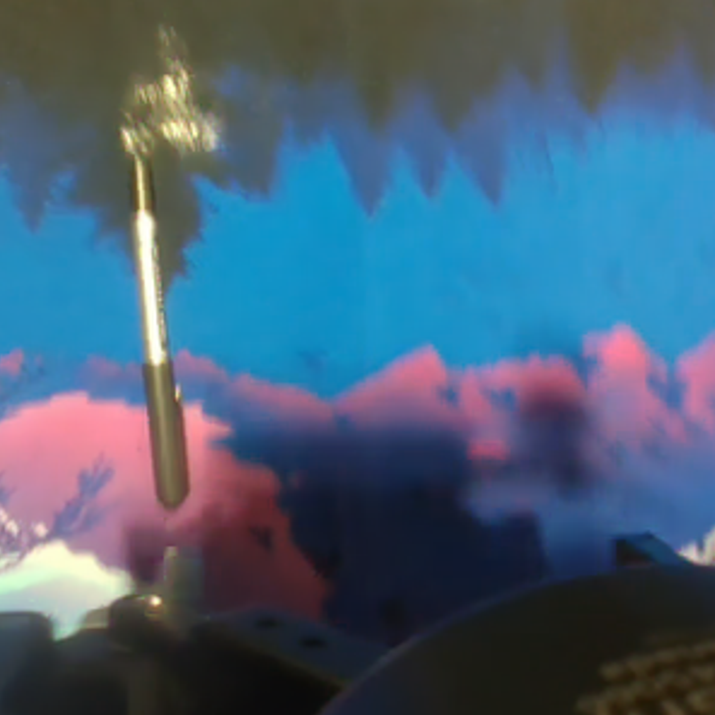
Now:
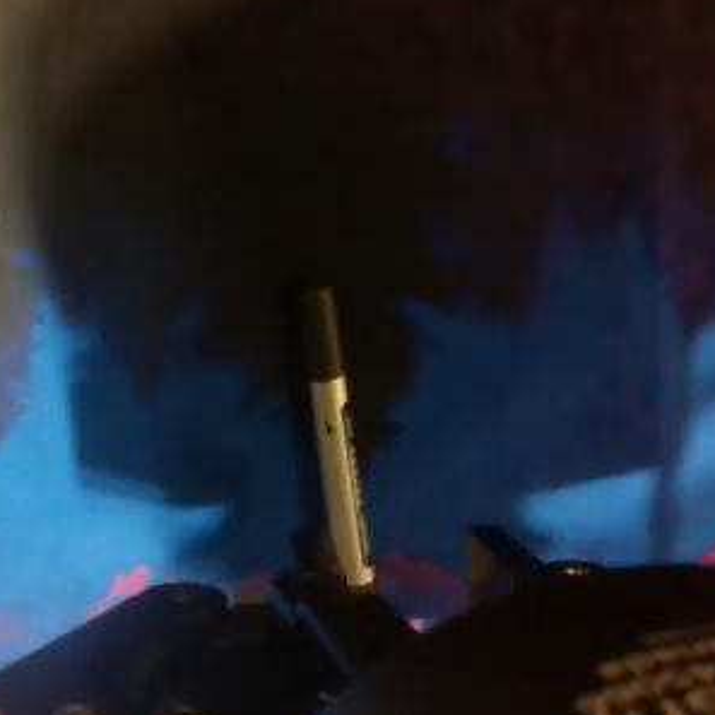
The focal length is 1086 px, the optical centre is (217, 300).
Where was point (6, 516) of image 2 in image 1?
out of view
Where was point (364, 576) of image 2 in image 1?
[164, 362]
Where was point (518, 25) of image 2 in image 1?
[258, 15]
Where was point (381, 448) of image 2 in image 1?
[178, 274]
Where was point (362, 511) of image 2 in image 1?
[164, 316]
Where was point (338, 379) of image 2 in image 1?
[150, 220]
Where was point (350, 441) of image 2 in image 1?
[157, 264]
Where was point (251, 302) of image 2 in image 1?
[100, 170]
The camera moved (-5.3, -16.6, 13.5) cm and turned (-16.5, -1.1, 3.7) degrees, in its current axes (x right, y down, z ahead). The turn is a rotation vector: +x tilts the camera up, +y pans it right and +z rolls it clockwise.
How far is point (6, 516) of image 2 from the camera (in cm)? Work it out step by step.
In image 1: out of view, so can't triangulate
Depth ≈ 27.4 cm
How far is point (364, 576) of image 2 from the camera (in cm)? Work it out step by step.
In image 1: (164, 362)
Lens distortion: small
With the camera's turn undone = (164, 362) rotated by (16.5, 1.1, -3.7) degrees = (178, 48)
Parallax in y = 48 - 576 = -528 px
Pixels from centre = 48 - 300 = -252 px
Depth = (focal length × move down - pixels from centre × move ahead) / parallax = (1086 × (-16.6) - (-252) × 13.5) / (-528) = (-18027.6 - (-3402)) / (-528) = -14625.6 / (-528) = 27.7 cm
